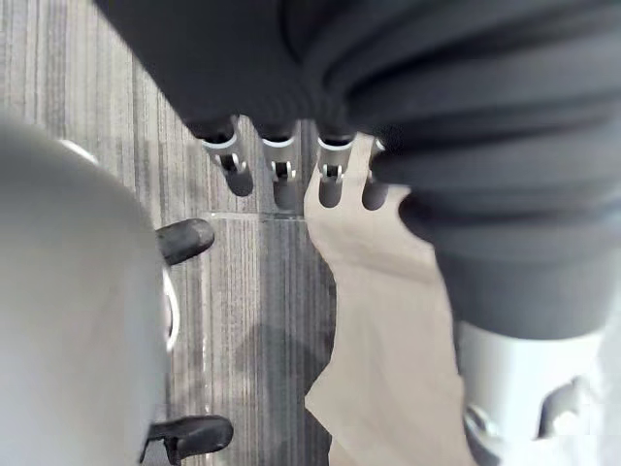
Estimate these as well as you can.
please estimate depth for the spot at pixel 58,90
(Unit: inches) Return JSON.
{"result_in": 18.6}

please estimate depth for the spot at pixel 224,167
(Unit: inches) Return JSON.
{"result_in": 5.7}

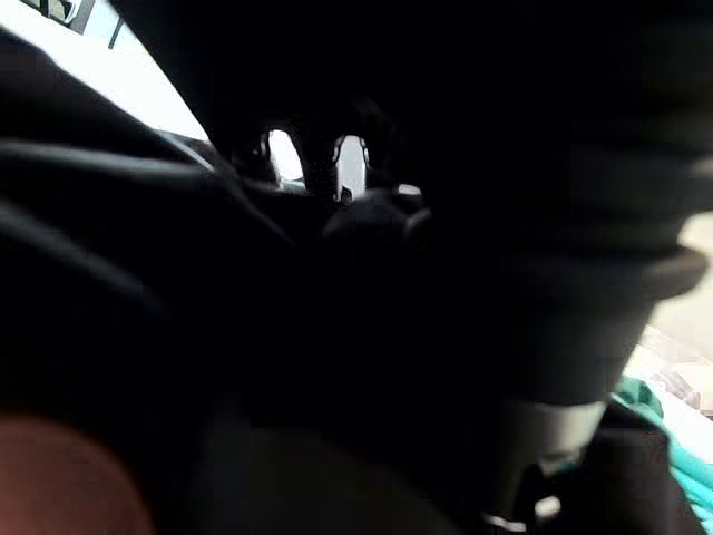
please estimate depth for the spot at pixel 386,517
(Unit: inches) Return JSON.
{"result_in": 2.4}

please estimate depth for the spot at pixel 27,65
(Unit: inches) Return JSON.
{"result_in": 3.0}

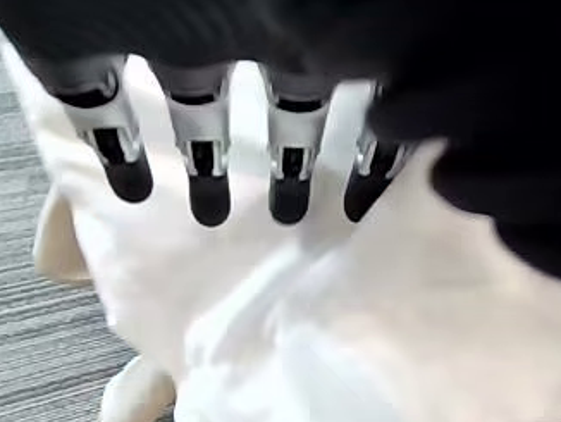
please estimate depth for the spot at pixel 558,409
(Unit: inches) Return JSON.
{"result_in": 6.8}

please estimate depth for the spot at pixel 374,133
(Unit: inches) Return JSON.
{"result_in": 3.3}

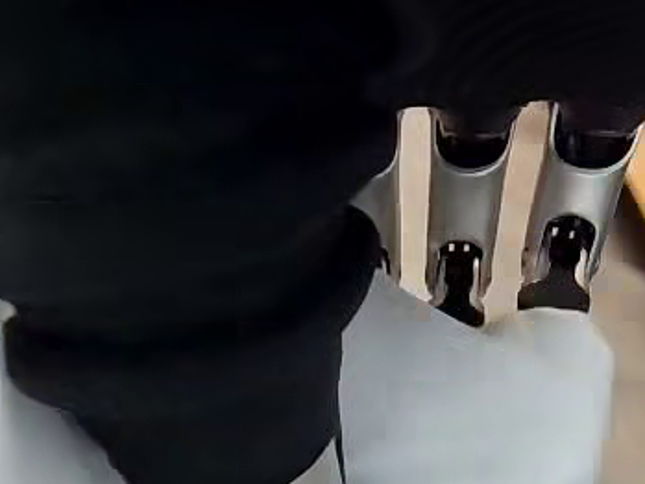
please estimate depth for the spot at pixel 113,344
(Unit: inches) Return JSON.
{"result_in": 2.7}

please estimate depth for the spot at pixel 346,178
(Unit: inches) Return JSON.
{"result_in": 2.5}

